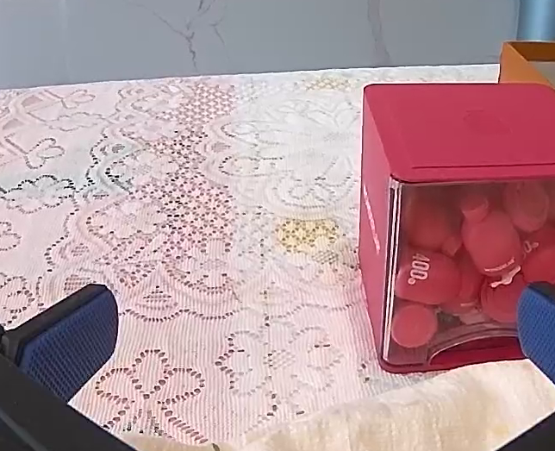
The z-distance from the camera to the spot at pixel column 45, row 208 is 0.47 m.
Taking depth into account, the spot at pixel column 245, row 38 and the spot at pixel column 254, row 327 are 1.57 m apart.
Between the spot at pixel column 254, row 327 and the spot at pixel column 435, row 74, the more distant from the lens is the spot at pixel column 435, row 74.
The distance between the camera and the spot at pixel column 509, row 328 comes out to 0.31 m.
